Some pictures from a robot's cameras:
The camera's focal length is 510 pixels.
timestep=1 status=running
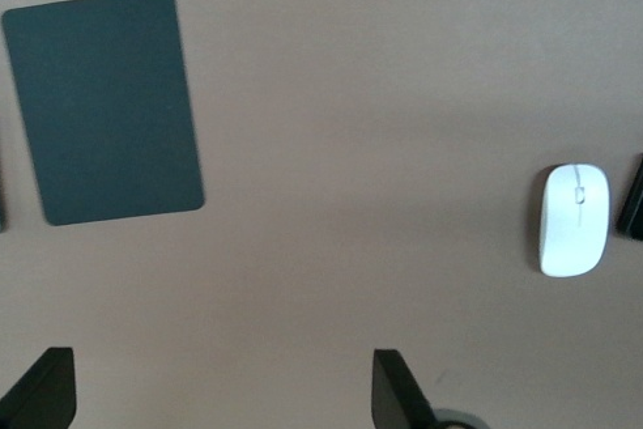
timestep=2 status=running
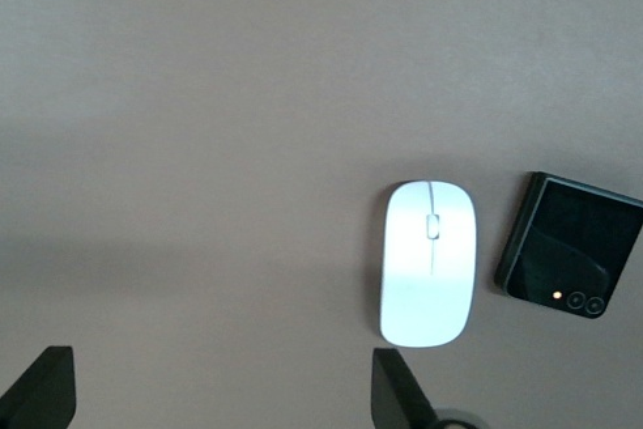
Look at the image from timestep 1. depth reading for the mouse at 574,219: 47.1 cm
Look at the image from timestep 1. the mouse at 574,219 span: 11.2 cm
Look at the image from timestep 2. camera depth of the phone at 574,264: 32.7 cm
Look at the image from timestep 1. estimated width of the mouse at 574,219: 6.3 cm
